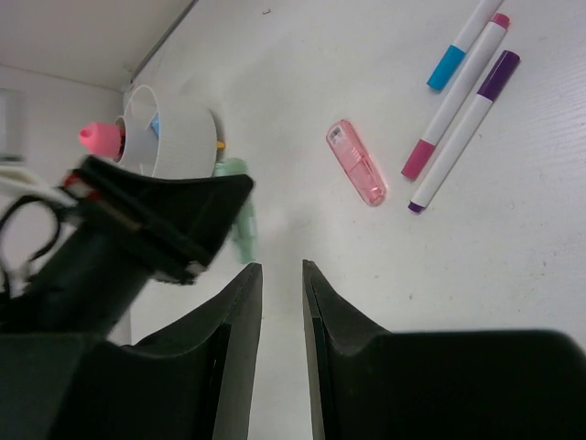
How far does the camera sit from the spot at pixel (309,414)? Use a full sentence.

In this image, the depth of the spot at pixel (309,414) is roughly 0.368 m.

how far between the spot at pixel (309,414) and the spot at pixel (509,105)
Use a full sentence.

The actual distance between the spot at pixel (309,414) and the spot at pixel (509,105) is close to 0.329 m.

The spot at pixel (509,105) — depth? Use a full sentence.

The range from the camera to the spot at pixel (509,105) is 0.237 m.

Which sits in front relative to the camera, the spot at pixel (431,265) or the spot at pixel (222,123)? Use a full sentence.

Between the spot at pixel (431,265) and the spot at pixel (222,123), the one more in the foreground is the spot at pixel (431,265).

